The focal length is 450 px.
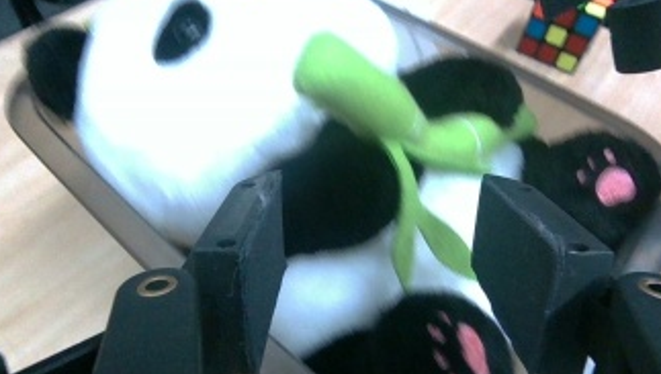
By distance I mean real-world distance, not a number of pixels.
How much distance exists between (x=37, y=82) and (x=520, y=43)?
382 mm

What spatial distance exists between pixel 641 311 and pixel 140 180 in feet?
0.471

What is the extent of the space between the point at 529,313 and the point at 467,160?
0.277 feet

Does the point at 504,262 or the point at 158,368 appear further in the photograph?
the point at 504,262

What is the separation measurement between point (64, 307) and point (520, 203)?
0.868 feet

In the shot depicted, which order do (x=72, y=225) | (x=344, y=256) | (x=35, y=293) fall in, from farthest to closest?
1. (x=72, y=225)
2. (x=35, y=293)
3. (x=344, y=256)

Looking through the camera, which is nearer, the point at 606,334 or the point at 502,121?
the point at 606,334

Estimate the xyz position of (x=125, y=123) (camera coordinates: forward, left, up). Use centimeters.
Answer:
(15.6, 7.1, 2.2)

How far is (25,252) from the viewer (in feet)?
0.913

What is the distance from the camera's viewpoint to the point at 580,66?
1.328 feet

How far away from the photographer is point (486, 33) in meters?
0.431

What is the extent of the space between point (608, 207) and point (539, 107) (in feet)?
0.179

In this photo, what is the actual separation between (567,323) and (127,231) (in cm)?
12.5

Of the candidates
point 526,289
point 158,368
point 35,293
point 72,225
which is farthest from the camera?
point 72,225

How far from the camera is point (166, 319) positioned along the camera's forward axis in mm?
61

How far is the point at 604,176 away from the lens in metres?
0.158

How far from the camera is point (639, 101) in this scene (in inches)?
14.79

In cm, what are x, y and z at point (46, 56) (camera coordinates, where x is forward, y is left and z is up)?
(17.2, 10.9, 5.0)

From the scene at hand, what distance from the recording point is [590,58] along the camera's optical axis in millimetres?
412

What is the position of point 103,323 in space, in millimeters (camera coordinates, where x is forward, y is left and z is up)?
(252, 129, -78)

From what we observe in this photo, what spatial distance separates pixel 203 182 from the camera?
0.149m

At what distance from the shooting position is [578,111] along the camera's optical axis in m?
0.182
